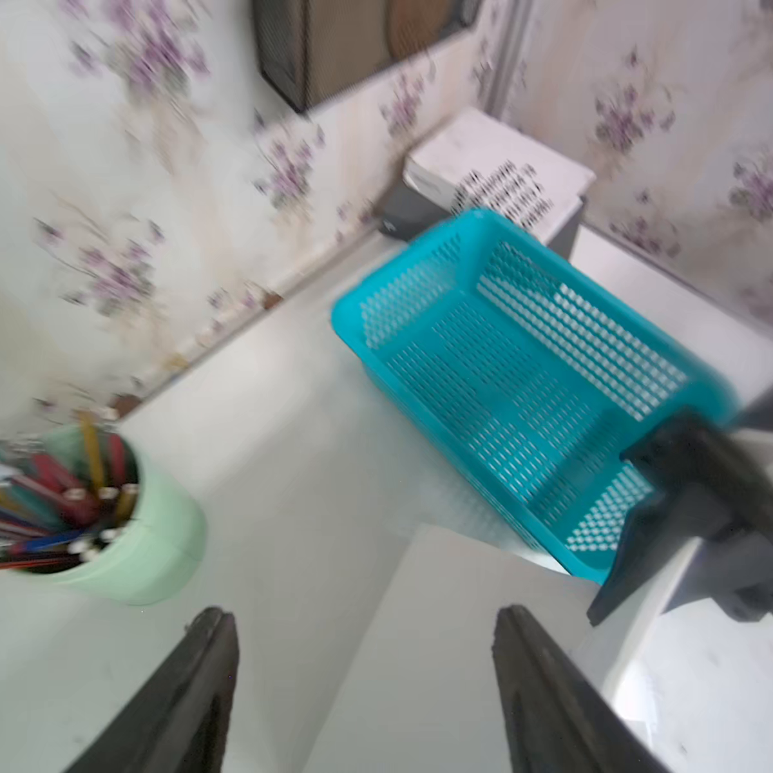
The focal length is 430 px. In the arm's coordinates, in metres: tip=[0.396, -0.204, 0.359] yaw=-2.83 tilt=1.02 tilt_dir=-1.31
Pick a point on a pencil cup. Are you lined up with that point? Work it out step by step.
Pencil cup: pixel (133, 535)
Where the gripper would land, going straight down: (339, 657)
Offset right in the image ≈ -0.147 m
Offset up in the image ≈ 0.066 m
Image right, in the arm's axes = (cos(yaw), sin(yaw)) = (cos(-2.83), sin(-2.83)) = (-0.952, -0.307)
Image up, in the arm's axes = (-sin(yaw), cos(yaw)) = (0.307, -0.952)
Move = offset right × image right + offset up × image up = -0.147 × (-0.952, -0.307) + 0.066 × (0.307, -0.952) = (0.160, -0.018) m
New position = tip + move = (0.396, -0.204) + (0.160, -0.018) = (0.556, -0.222) m
Length of the move = √(0.160² + (-0.018)²) = 0.161 m
Lined up (within 0.02 m)? 0.161 ≥ 0.02, so no
